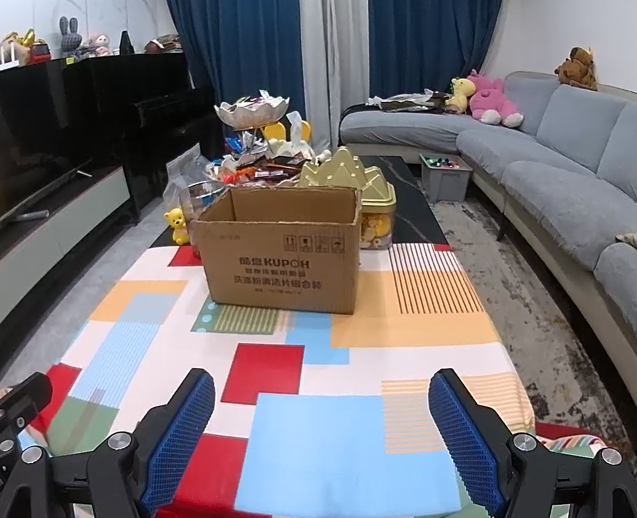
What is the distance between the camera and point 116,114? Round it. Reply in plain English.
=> The depth of point 116,114 is 158 centimetres.
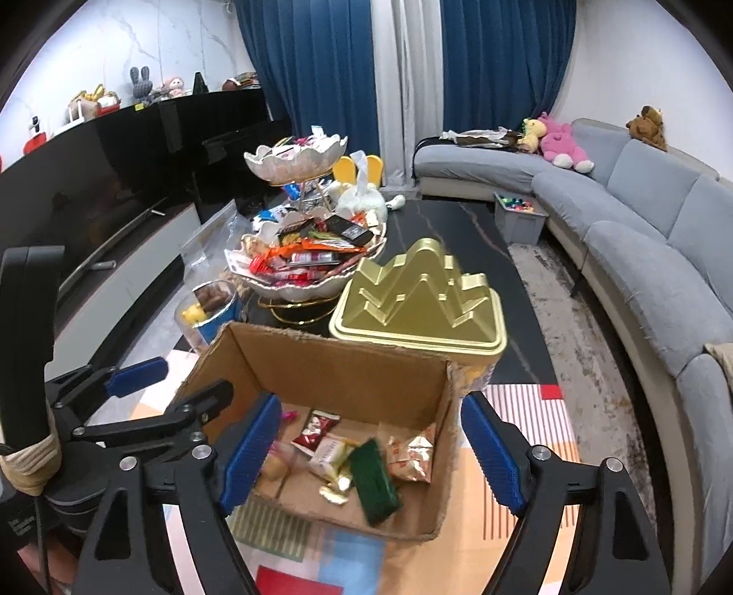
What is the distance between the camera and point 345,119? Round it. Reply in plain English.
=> The depth of point 345,119 is 210 centimetres.
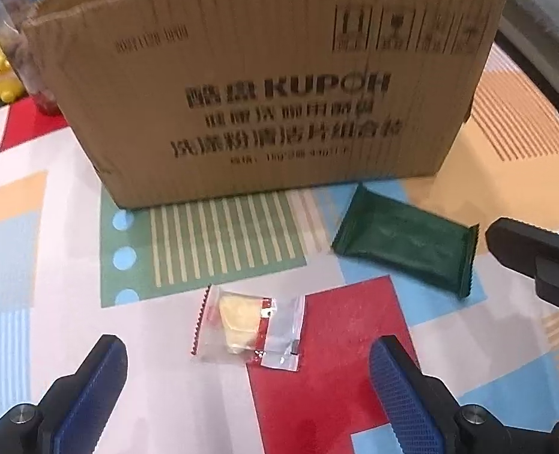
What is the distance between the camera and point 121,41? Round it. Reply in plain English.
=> The depth of point 121,41 is 13 centimetres.
